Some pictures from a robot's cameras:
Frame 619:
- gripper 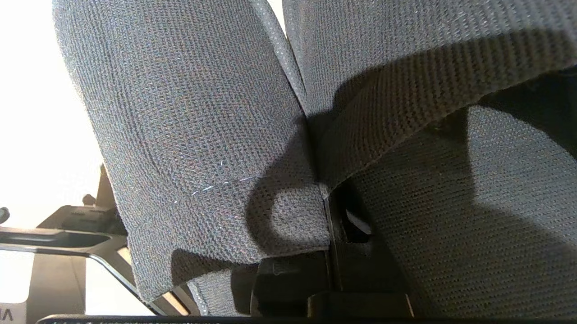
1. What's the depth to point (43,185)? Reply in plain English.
It's about 56.2 centimeters away.
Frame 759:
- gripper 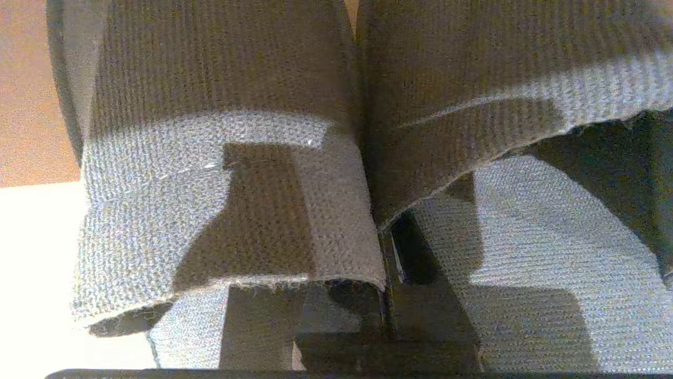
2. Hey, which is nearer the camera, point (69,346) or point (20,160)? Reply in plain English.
Looks like point (20,160).
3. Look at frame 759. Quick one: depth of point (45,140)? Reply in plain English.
It's 13.7 centimeters away.
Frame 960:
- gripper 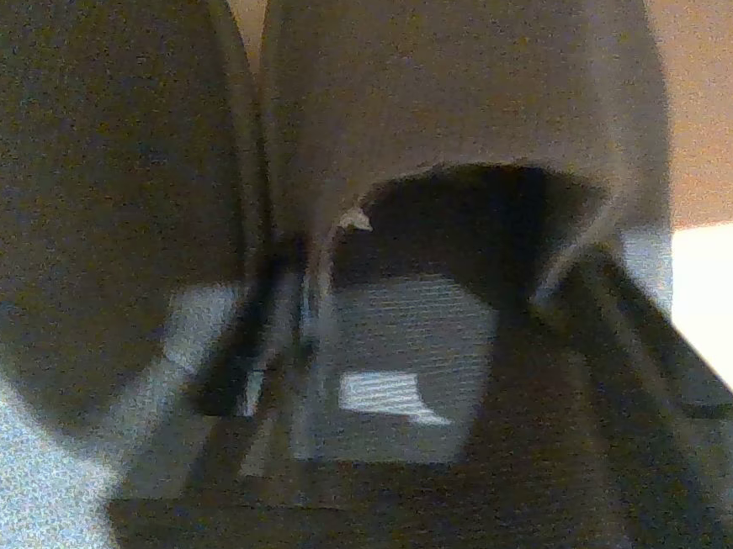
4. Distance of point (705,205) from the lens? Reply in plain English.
Close to 15.1 centimeters.
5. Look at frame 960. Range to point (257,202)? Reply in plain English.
11.4 centimeters or so.
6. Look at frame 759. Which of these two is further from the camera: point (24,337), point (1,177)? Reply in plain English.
My answer is point (24,337).
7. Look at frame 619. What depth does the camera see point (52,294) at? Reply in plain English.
It's roughly 32.2 centimeters from the lens.
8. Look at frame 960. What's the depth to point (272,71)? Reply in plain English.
Maybe 11.2 centimeters.
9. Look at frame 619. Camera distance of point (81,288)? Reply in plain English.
Maybe 32.0 centimeters.
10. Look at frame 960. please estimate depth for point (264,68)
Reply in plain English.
Roughly 11.4 centimeters.
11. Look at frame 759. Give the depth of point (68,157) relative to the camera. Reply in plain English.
Depth: 13.6 centimeters.
